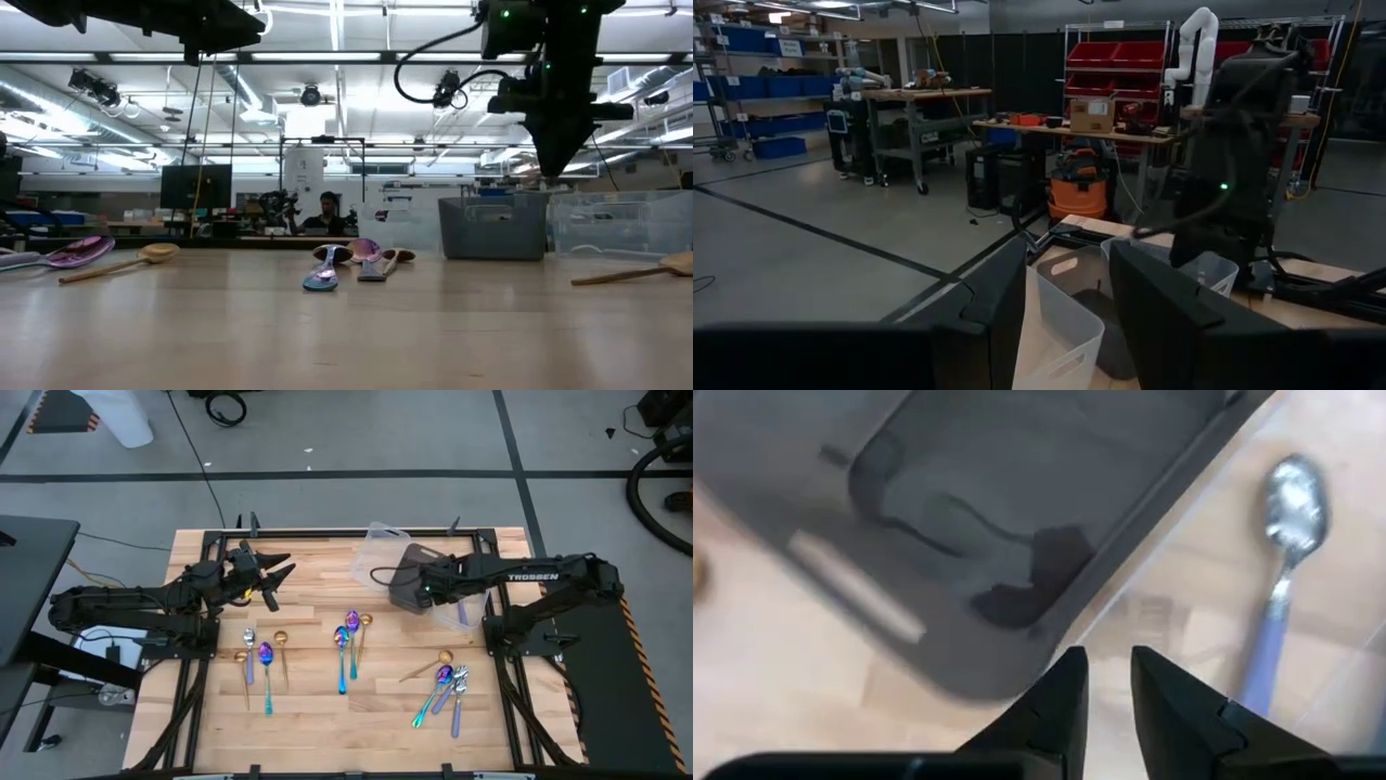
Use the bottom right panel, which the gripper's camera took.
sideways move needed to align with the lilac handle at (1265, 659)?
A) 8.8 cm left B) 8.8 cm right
B
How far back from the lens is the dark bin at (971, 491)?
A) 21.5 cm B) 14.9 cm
A
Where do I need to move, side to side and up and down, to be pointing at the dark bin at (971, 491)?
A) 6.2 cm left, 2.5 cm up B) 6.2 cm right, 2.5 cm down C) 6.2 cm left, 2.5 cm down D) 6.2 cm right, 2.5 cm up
A
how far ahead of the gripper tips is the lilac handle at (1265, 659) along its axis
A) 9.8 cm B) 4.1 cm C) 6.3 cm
A
